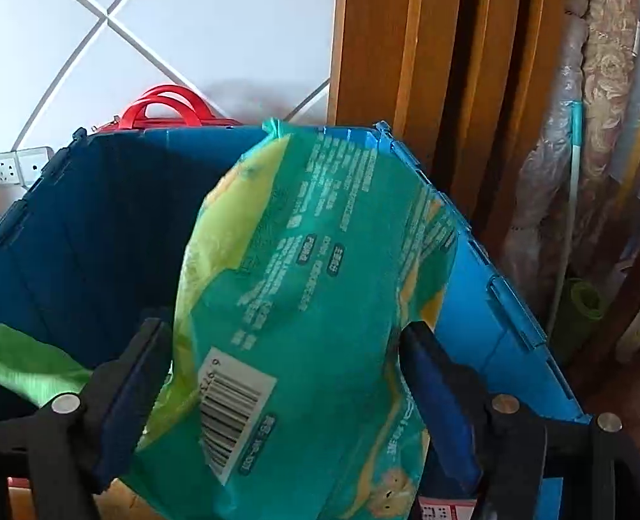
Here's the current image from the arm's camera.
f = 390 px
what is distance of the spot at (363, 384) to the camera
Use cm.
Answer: The spot at (363, 384) sits about 10.1cm away.
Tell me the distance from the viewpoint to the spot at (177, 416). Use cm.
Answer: Estimated at 9.1cm.
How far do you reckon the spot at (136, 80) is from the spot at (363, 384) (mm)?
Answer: About 753mm, straight-line.
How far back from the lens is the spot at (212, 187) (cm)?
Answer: Maybe 49.6cm.
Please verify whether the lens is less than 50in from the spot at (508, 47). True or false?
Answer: True.
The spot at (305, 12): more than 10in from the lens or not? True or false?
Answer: True.
